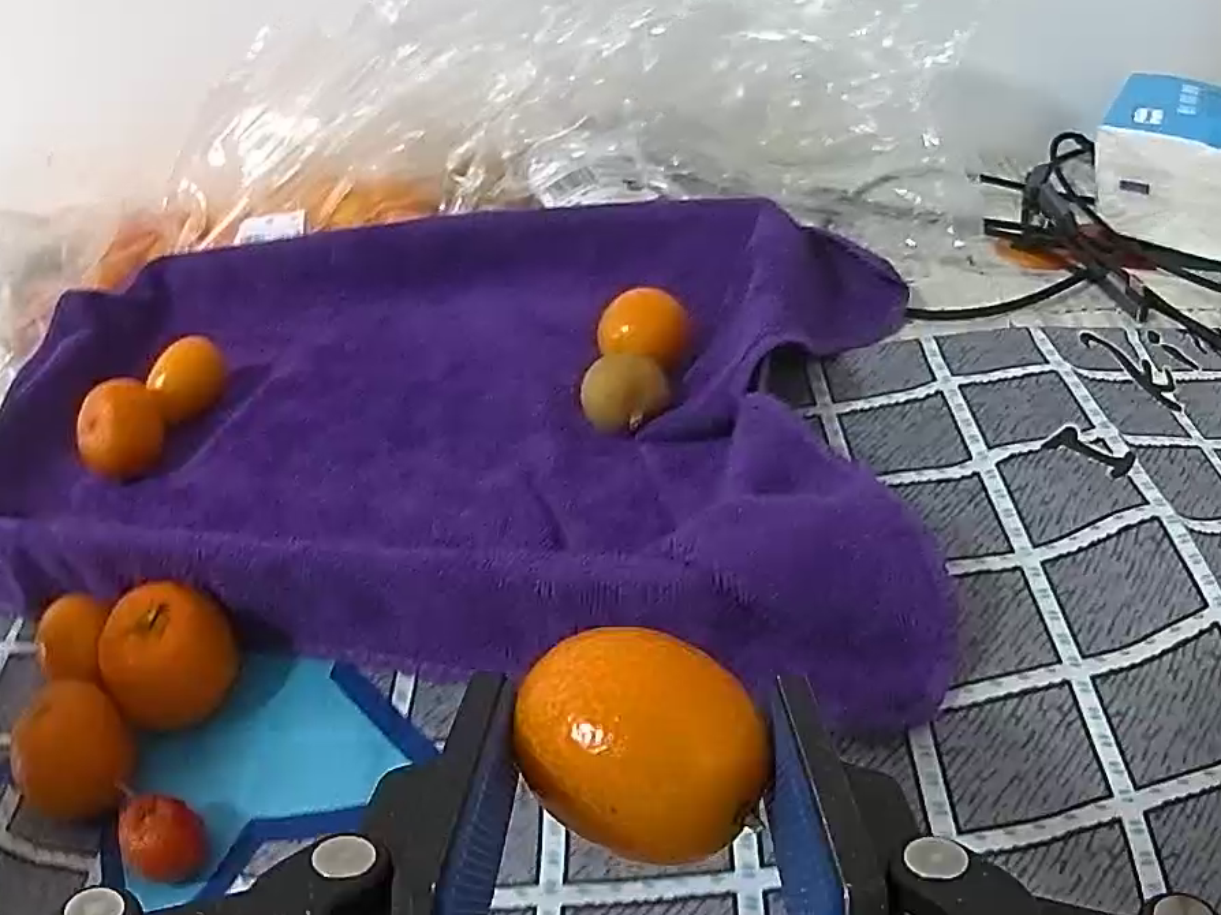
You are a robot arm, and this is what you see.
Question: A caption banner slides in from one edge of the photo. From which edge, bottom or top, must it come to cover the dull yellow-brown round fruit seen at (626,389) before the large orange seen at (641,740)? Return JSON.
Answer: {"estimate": "top"}

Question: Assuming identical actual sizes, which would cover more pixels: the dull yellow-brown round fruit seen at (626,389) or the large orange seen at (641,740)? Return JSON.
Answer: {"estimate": "the large orange"}

